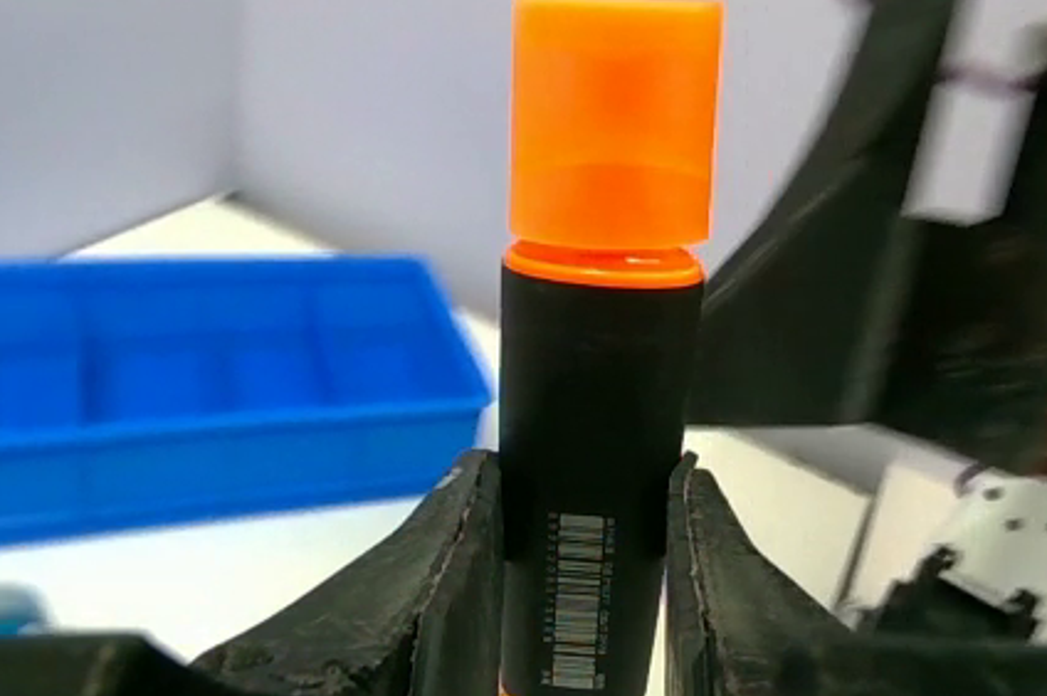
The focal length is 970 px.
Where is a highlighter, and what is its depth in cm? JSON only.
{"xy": [616, 72], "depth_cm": 11.6}
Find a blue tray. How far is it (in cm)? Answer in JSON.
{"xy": [72, 398], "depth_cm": 67.7}
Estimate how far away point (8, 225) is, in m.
0.767
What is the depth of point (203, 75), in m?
0.892
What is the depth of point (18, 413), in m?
0.655
